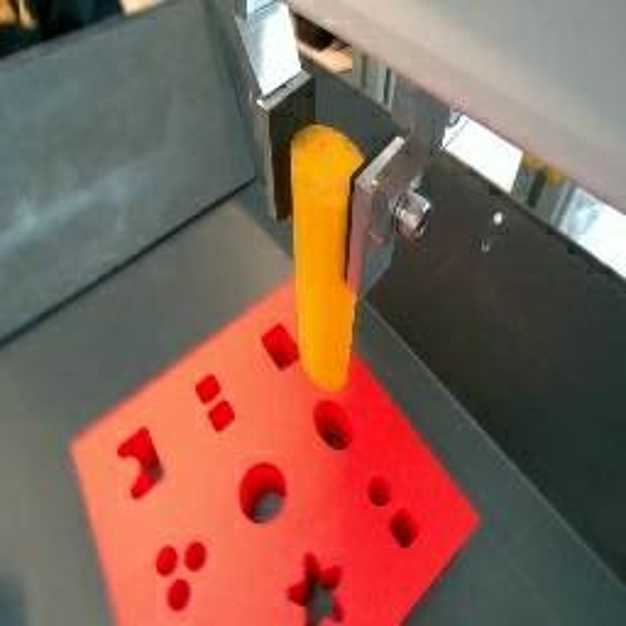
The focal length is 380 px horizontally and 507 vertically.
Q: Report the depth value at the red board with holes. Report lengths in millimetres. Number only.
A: 288
